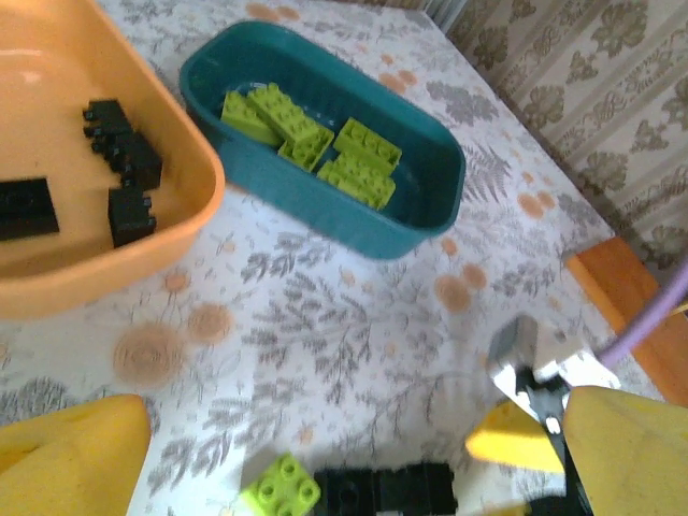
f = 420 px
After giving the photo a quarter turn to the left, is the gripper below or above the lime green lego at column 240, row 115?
above
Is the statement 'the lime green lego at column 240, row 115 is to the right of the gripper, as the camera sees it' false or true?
false
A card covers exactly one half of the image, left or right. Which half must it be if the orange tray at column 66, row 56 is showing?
right
